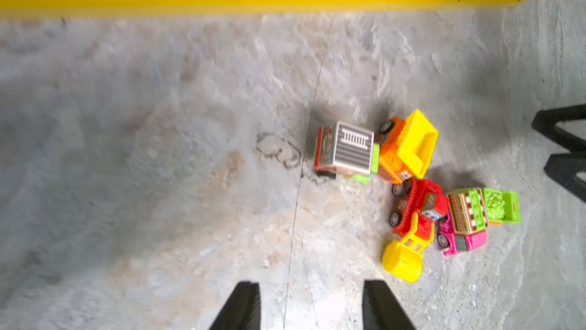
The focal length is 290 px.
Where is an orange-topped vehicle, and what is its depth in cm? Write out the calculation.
Location: (408, 136)
Opposite edges: (408, 117), (408, 179)
Size in pixels = 179 − 117 = 62 px
True size ≈ 4.3 cm
Distance = focal length × true size ÷ size in pixels = 290 × 4.3 ÷ 62 = 20.1 cm
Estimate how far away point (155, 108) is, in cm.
17.3
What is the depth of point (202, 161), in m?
0.18
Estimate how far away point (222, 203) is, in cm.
18.1
